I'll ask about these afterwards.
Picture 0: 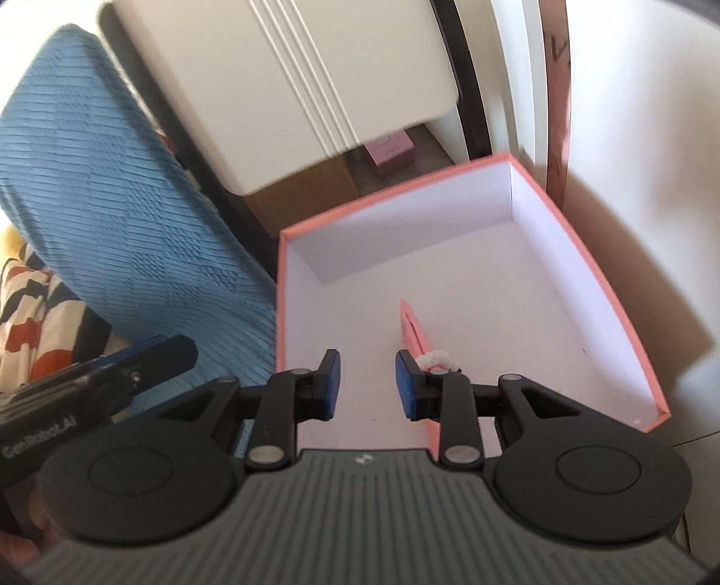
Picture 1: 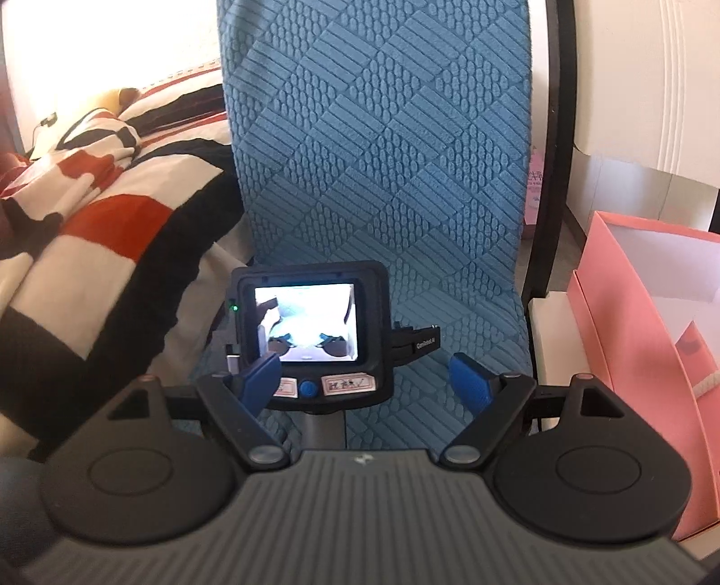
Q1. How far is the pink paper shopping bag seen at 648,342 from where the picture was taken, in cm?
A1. 19

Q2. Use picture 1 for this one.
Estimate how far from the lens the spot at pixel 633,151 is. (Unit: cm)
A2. 30

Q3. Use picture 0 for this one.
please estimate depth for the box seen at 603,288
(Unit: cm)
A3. 22

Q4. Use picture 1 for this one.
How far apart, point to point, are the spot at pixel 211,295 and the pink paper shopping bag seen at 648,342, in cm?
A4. 44

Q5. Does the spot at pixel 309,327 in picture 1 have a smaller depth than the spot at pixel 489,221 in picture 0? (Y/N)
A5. Y

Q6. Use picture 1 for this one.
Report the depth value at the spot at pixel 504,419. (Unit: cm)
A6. 7

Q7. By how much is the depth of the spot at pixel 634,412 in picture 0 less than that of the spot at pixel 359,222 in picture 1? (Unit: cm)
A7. 19

